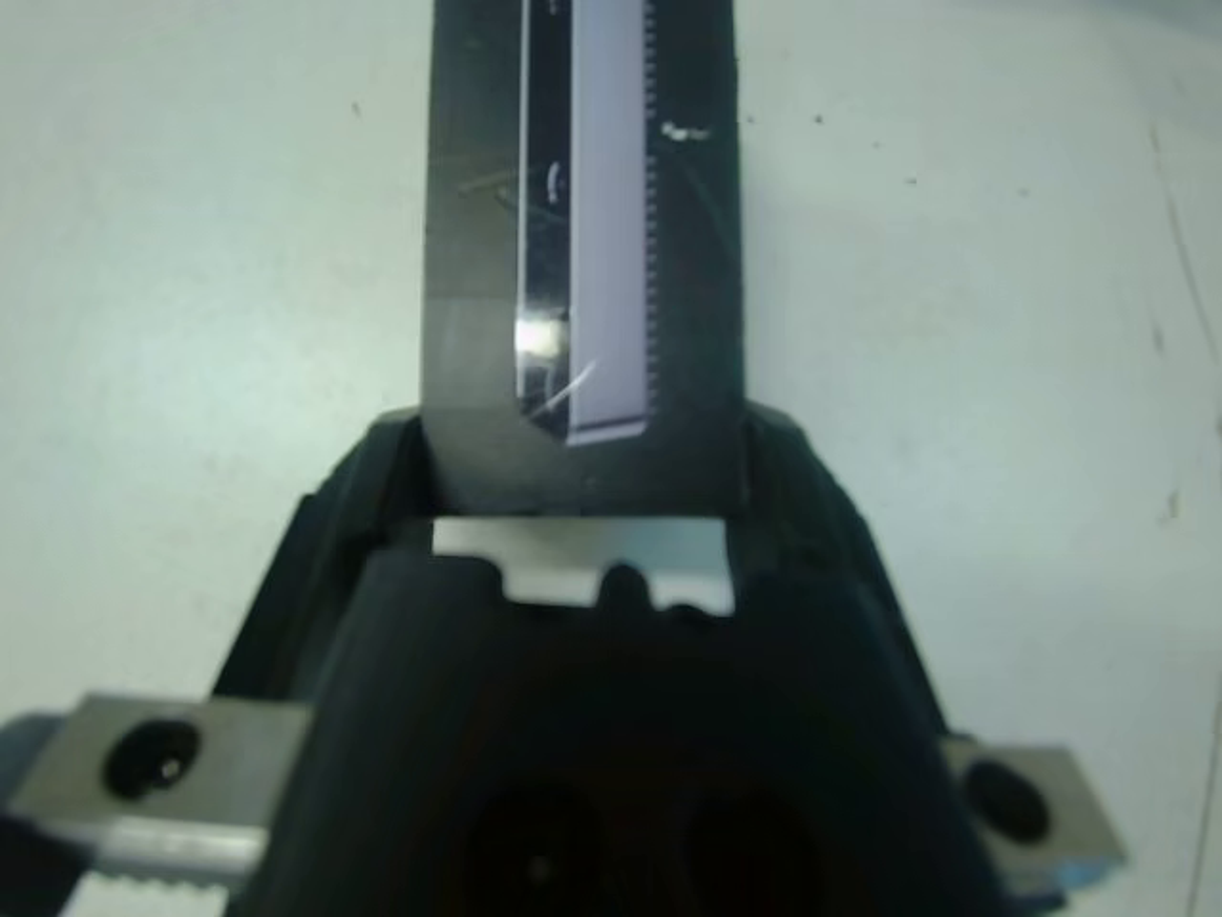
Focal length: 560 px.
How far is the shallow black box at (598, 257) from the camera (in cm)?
10.0
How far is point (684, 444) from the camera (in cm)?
9.7
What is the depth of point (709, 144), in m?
0.099
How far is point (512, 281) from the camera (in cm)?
10.0
